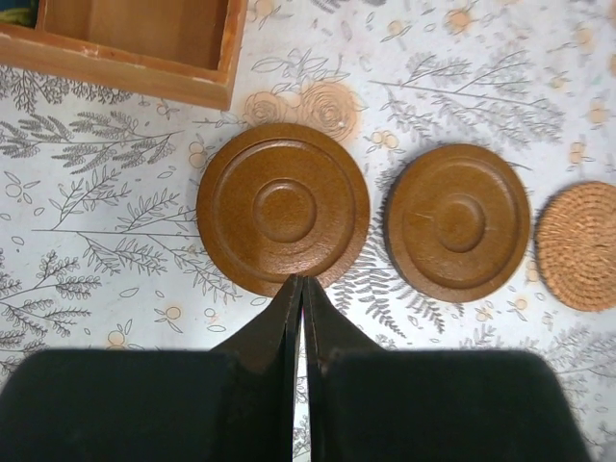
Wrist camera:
Point [52, 88] has a depth from the camera of 21.6 cm.
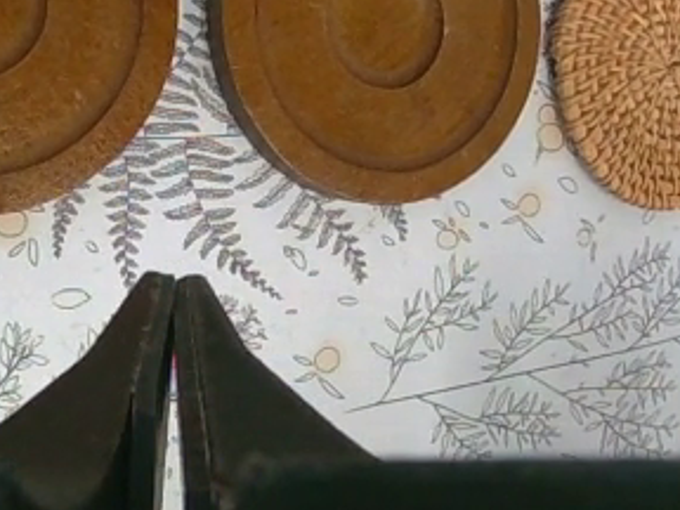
Point [659, 168] has a depth from the camera of 33.6 cm.
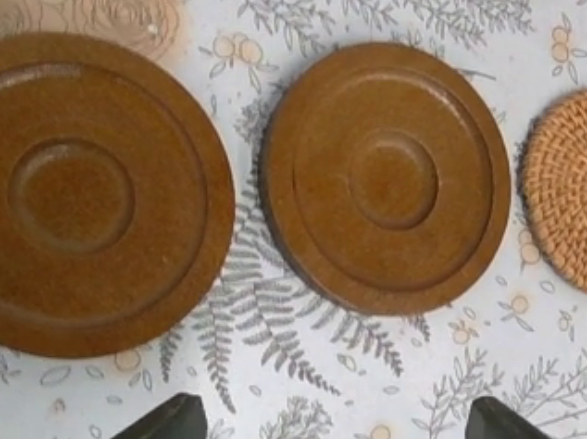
Point [539, 225] has a depth from the camera of 31.6 cm.
